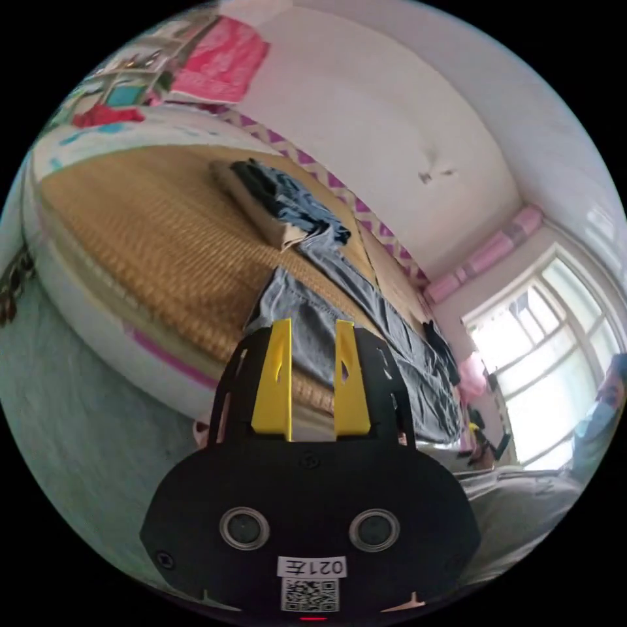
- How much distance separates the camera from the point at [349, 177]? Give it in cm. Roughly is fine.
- roughly 202 centimeters
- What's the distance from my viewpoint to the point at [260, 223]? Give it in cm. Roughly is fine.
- roughly 45 centimeters
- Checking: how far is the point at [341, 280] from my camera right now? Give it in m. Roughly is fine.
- roughly 0.66 meters
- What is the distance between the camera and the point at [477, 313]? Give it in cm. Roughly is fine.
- roughly 214 centimeters
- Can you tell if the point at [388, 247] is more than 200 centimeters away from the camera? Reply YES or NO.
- YES
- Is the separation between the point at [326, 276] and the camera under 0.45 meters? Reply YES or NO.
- NO
